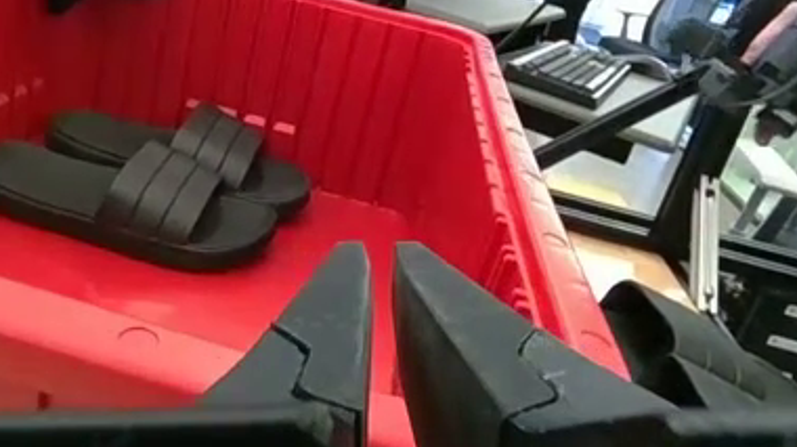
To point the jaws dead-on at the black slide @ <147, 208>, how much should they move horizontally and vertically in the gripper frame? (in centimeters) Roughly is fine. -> The sideways and vertical offset from the gripper's axis to the black slide @ <147, 208> is 13 cm to the left and 15 cm down.
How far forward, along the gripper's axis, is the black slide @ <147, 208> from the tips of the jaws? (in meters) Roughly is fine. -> The black slide @ <147, 208> lies ahead of the gripper tips, along the gripper axis, by 0.35 m.
